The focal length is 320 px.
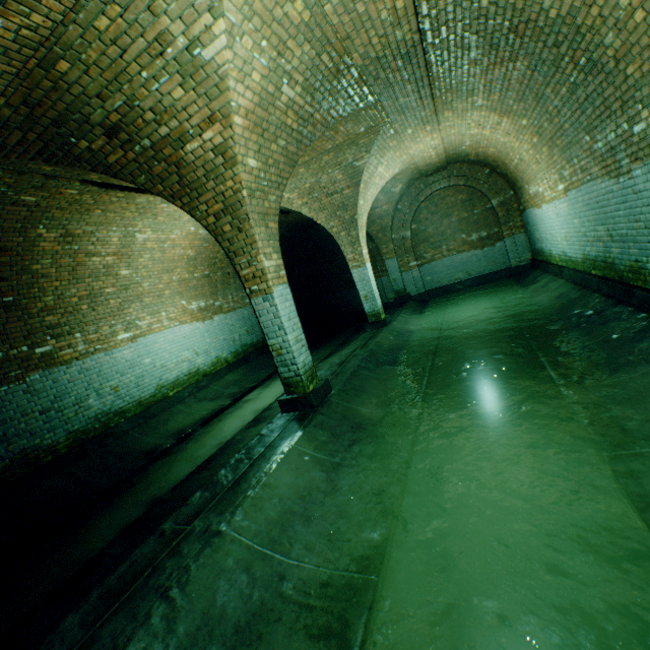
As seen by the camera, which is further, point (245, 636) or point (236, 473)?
point (236, 473)

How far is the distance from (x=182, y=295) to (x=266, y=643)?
28.8ft

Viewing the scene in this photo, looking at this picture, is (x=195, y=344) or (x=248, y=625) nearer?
(x=248, y=625)

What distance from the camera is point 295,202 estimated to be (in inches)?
336

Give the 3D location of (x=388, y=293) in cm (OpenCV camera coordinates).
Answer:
(271, -136, 1385)

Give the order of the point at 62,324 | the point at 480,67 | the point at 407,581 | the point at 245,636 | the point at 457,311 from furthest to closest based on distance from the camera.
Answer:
the point at 457,311, the point at 62,324, the point at 480,67, the point at 407,581, the point at 245,636

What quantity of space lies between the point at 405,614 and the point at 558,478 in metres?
1.68

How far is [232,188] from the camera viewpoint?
4.20 m

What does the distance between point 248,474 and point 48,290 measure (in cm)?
579

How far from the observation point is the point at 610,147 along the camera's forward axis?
429 cm

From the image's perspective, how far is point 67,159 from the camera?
3990 mm

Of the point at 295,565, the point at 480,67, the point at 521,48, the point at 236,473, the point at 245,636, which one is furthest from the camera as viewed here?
the point at 480,67

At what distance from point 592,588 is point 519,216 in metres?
12.2

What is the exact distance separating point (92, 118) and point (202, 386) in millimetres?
7061

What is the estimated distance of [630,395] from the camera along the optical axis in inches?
127

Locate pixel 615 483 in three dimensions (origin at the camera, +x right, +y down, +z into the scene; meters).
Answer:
(2.22, 1.21, 2.48)

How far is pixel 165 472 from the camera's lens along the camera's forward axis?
5535mm

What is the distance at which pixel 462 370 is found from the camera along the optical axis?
565cm

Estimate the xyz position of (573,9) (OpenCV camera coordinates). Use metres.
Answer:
(2.53, -3.21, 3.31)

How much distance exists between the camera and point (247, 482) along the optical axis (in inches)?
132

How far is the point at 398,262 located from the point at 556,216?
20.9 ft

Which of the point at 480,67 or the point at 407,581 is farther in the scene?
the point at 480,67

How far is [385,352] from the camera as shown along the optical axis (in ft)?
23.5
